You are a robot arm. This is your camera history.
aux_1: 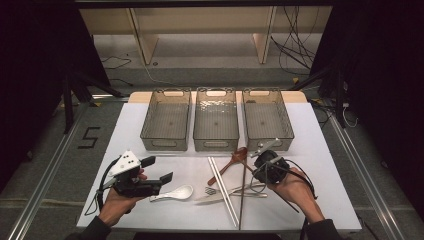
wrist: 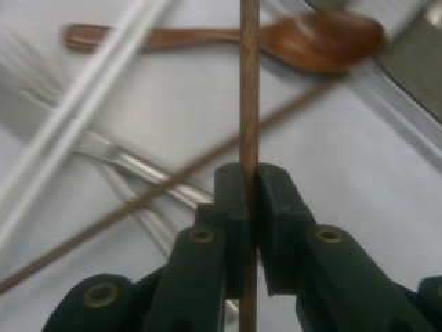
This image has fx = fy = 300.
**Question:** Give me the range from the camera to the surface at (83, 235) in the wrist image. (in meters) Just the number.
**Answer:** 0.159

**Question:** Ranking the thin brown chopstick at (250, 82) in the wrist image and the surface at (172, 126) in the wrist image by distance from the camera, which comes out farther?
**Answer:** surface at (172, 126) in the wrist image

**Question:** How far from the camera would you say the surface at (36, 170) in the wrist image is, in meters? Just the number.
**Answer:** 0.165

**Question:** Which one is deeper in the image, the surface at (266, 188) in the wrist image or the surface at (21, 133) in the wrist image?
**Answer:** surface at (21, 133) in the wrist image

